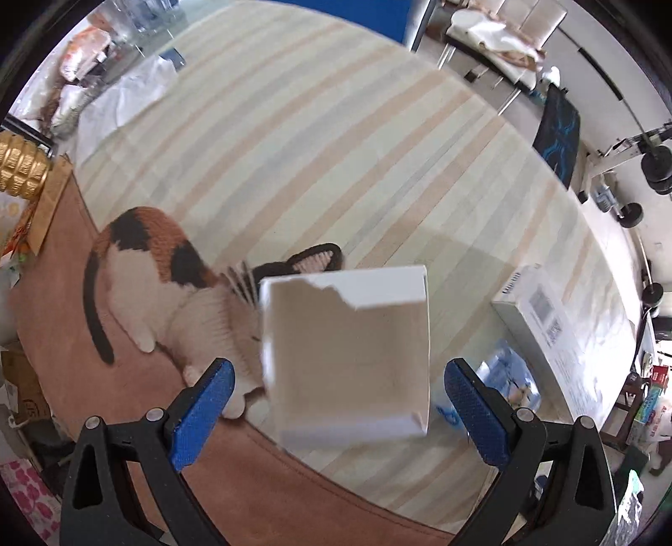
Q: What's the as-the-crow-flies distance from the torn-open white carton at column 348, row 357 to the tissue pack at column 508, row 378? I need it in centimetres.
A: 14.4 centimetres
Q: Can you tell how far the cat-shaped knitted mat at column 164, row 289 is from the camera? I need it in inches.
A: 7.0 inches
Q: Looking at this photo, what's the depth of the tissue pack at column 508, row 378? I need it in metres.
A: 0.176 metres
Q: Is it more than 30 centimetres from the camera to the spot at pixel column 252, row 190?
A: No
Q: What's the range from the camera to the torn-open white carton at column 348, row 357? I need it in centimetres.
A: 18.3 centimetres
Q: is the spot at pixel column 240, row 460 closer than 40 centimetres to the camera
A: Yes
